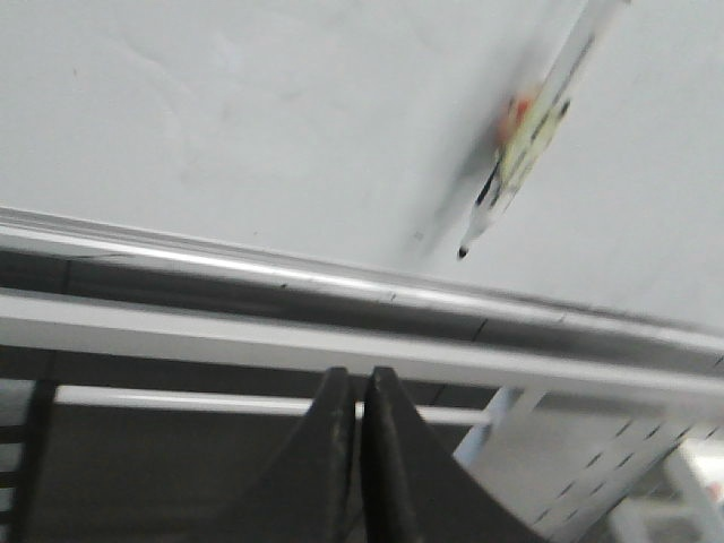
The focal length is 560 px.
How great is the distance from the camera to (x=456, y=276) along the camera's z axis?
31.6 cm

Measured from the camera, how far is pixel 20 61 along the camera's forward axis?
199 millimetres

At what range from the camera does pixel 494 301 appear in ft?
1.09

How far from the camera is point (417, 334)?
0.35m

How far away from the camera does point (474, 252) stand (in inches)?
12.17

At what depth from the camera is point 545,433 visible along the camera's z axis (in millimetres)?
452

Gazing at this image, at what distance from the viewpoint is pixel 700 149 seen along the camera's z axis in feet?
1.00

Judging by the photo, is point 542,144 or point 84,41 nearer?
point 84,41

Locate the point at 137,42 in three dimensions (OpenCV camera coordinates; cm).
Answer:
(-8.2, -7.5, 20.5)

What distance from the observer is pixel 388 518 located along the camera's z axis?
0.07 metres

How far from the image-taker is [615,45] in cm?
25.6

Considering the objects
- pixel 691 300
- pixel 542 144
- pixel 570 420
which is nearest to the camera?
pixel 542 144

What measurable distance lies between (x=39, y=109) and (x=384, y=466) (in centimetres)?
19.7

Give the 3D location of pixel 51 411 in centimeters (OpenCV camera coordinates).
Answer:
(-16.6, 8.7, 30.1)

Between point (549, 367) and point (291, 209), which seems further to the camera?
point (549, 367)

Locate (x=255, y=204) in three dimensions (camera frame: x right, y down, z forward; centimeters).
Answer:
(-4.9, -2.1, 25.6)

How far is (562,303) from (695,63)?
15.2 centimetres

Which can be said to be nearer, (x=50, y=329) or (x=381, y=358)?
(x=50, y=329)

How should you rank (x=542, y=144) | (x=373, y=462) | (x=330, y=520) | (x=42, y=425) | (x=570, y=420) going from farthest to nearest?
(x=570, y=420), (x=42, y=425), (x=542, y=144), (x=373, y=462), (x=330, y=520)

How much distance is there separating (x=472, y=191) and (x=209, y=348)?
0.16 m

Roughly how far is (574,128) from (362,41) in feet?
0.39

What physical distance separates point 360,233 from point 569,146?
0.11 meters

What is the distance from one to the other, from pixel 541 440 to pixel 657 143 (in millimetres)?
265
